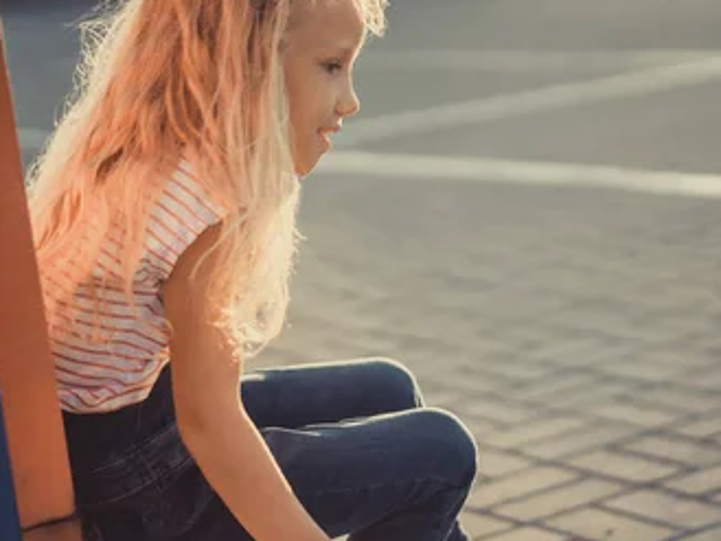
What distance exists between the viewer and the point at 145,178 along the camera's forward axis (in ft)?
8.60

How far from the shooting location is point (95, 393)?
2736 millimetres

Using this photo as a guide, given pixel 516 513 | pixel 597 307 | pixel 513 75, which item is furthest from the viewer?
pixel 513 75

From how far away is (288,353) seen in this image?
580cm

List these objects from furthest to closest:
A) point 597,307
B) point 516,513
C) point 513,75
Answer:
point 513,75 → point 597,307 → point 516,513

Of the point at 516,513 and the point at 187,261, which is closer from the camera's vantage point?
the point at 187,261

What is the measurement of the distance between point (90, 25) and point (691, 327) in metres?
2.57

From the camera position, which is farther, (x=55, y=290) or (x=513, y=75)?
(x=513, y=75)

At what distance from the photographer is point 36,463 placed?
2.55 m

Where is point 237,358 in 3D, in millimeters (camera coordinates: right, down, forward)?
(-167, 119, 2574)

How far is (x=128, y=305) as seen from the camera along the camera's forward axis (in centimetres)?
266

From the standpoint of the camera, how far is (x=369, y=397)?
10.7 feet

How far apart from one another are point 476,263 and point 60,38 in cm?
945

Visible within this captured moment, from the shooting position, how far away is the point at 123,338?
269 centimetres

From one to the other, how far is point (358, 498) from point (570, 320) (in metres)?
3.05

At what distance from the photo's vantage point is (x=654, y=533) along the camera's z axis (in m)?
3.96

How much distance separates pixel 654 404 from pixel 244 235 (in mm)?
2475

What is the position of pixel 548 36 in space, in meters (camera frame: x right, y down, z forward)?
(1.27, -1.58, 12.70)

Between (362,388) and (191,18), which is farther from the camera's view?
(362,388)

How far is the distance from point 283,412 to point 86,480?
503 mm

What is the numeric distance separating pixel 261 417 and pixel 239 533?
0.40 m

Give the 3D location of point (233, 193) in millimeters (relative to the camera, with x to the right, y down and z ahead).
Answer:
(-174, -105, 2596)

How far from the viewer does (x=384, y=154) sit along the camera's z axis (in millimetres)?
9145
